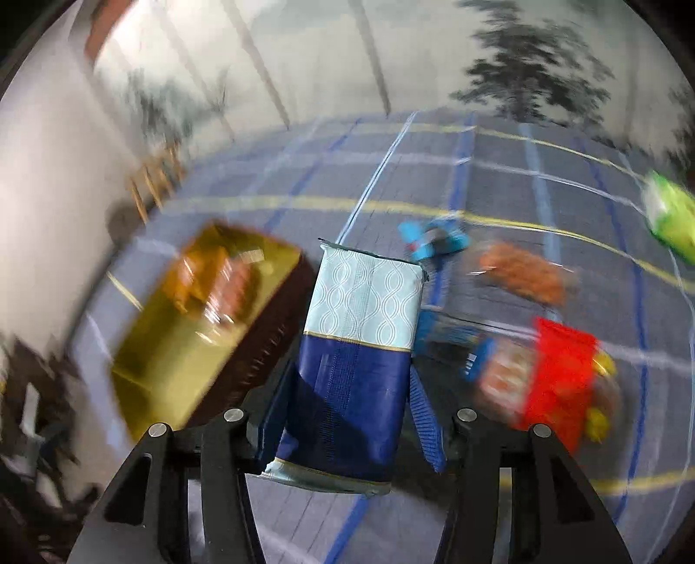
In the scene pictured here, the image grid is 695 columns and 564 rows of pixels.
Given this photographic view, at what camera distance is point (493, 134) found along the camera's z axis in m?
0.314

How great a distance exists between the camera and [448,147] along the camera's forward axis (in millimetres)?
317

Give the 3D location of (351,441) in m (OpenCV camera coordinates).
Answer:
(0.001, 0.058, 0.095)

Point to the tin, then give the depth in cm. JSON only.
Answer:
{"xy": [174, 347], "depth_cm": 26.3}

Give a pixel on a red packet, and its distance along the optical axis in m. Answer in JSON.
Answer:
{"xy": [560, 378], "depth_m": 0.129}

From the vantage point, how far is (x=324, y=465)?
9.1 cm

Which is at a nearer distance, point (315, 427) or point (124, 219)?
point (315, 427)

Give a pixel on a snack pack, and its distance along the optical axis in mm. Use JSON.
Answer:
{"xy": [356, 360], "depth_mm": 107}

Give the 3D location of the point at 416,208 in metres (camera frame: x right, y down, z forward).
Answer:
(0.071, -0.089, 0.265)

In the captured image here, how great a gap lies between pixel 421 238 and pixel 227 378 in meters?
0.184

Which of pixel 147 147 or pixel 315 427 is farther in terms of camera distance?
pixel 147 147

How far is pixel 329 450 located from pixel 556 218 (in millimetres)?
286

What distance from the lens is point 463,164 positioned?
11.34 inches

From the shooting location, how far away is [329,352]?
10.9 cm

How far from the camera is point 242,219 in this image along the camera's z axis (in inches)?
14.02

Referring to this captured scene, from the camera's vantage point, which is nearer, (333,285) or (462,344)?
(333,285)

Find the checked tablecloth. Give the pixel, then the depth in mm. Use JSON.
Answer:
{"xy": [500, 182], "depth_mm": 254}

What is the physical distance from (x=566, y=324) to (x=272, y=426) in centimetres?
21.0

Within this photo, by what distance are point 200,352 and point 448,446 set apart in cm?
25.9

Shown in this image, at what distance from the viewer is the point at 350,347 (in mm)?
108

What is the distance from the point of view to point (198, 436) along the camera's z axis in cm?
6.9

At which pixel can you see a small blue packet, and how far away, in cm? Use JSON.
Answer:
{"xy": [435, 239], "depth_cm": 20.7}
